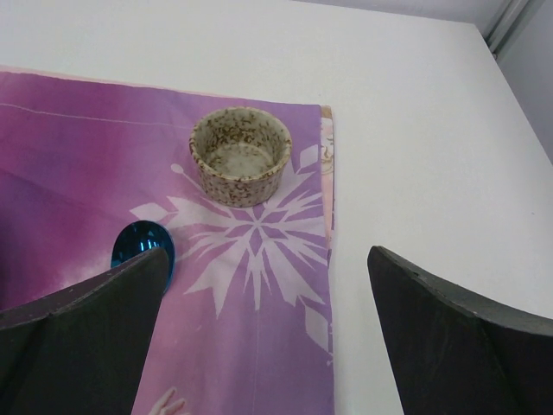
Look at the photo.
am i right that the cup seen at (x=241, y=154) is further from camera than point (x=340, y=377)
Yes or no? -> Yes
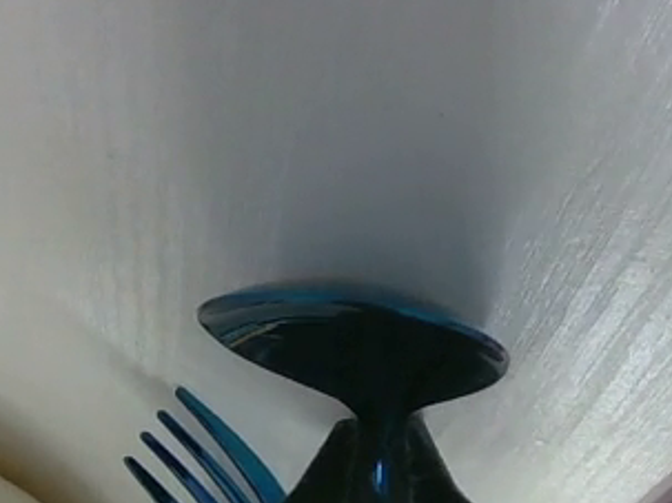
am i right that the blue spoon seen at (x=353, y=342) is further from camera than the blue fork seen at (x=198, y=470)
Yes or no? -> No
